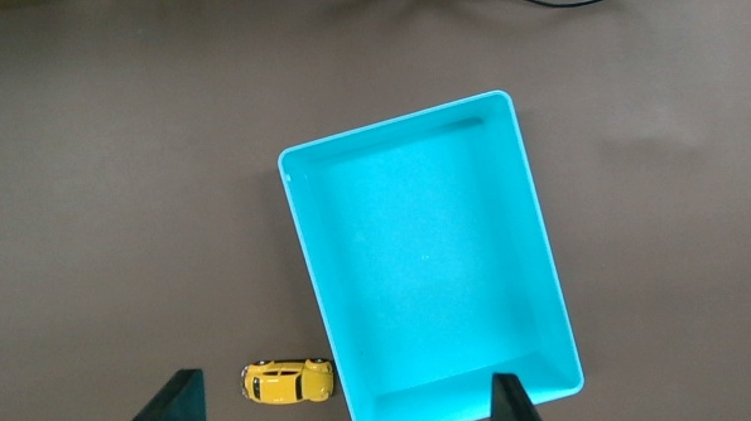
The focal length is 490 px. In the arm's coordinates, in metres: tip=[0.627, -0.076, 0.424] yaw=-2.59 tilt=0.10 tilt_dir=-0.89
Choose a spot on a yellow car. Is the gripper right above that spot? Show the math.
Yellow car: at (278, 381)
Spot straight below the gripper: (376, 248)
Offset right in the image ≈ -0.115 m
Offset up in the image ≈ -0.151 m
Image right, in the arm's axes = (cos(yaw), sin(yaw)) = (cos(-2.59), sin(-2.59)) = (-0.852, -0.524)
Image up, in the arm's axes = (-sin(yaw), cos(yaw)) = (0.524, -0.852)
Move = offset right × image right + offset up × image up = -0.115 × (-0.852, -0.524) + (-0.151) × (0.524, -0.852) = (0.019, 0.189) m
New position = tip + move = (0.627, -0.076) + (0.019, 0.189) = (0.646, 0.113) m
Distance to move = √(0.019² + 0.189²) = 0.190 m
Lined up (within 0.02 m)? 0.190 ≥ 0.02, so no
